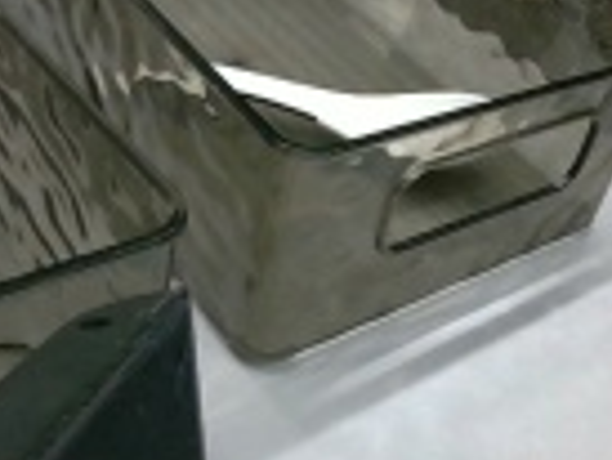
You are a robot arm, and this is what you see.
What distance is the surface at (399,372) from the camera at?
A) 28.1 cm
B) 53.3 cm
A)
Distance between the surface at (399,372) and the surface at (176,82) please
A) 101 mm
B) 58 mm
A)
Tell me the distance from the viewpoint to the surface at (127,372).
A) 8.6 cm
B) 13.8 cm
A)
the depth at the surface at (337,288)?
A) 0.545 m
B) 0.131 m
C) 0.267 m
C)
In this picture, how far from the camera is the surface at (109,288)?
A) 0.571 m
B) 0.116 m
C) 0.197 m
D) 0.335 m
C)
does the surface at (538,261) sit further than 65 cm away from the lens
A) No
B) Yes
A)
